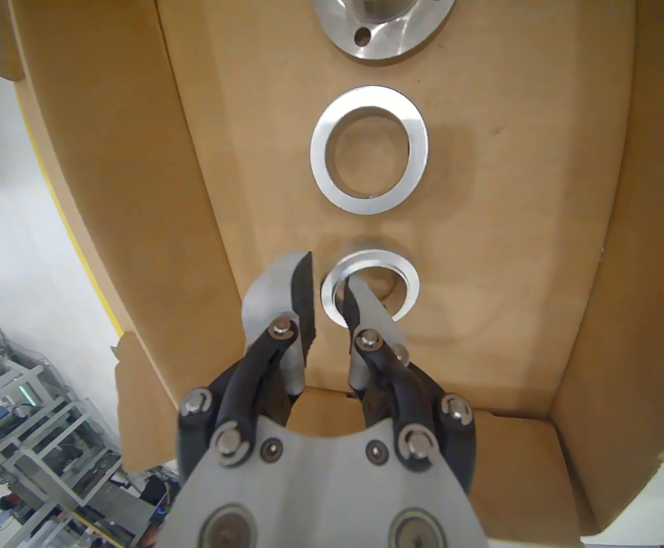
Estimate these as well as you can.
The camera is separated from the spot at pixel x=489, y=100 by 0.09 m.
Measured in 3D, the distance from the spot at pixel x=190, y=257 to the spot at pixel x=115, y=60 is 0.10 m.
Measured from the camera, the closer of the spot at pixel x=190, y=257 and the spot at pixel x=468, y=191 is the spot at pixel x=468, y=191.
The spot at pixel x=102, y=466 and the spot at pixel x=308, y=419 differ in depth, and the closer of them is the spot at pixel x=308, y=419.
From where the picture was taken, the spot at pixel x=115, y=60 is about 0.10 m away.
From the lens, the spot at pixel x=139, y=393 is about 0.23 m away.
